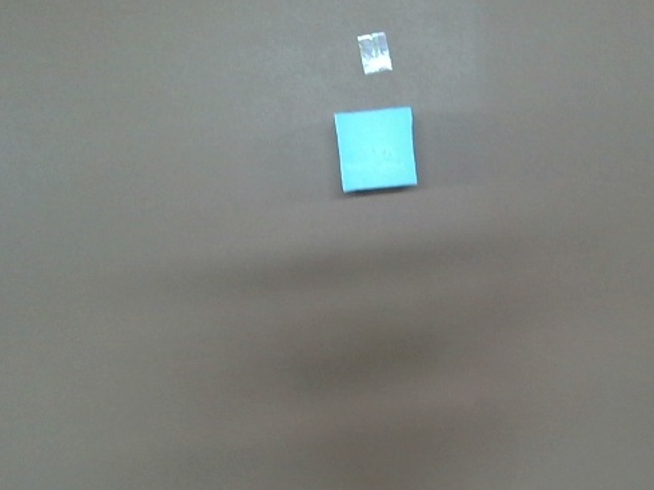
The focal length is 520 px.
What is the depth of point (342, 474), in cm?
57.1
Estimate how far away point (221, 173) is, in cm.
46.9
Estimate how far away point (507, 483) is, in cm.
58.3
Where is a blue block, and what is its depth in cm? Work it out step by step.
Location: (375, 138)
Opposite edges: (373, 109), (380, 188)
Apparent size = √((380 − 373)² + (188 − 109)²) = 79 px
Real size ≈ 6.7 cm
Distance = focal length × real size / apparent size = 520 × 6.7 / 79 = 44.1 cm
